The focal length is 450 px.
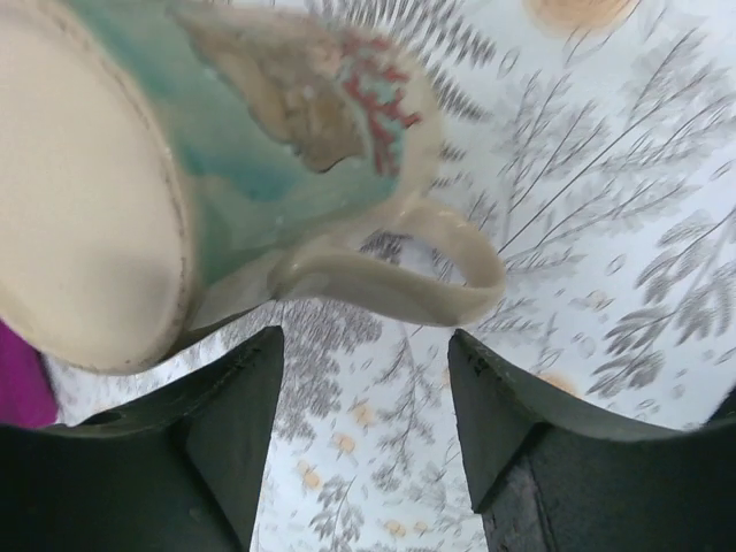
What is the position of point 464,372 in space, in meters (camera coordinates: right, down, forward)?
(0.027, 0.026, 0.127)

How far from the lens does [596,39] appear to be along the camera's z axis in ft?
0.509

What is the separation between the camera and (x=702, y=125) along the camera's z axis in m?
0.154

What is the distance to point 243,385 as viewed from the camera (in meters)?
0.103

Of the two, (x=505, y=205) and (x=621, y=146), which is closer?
(x=621, y=146)

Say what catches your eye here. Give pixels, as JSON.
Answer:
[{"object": "cream-and-teal mug", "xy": [230, 161]}]

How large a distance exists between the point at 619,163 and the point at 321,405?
0.651 ft

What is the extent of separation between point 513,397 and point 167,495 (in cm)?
6.2

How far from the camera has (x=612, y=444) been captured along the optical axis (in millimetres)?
50

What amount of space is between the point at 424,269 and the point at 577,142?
83mm

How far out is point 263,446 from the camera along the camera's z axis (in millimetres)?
124

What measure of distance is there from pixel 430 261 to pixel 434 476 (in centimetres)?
13.1

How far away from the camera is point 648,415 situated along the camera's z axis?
199 millimetres

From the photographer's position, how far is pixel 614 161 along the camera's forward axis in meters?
0.167

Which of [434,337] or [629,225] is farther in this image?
[434,337]

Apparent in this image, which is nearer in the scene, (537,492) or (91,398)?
(537,492)

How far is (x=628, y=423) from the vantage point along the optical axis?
0.074m

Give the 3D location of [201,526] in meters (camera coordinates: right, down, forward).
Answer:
(-0.030, 0.043, 0.078)
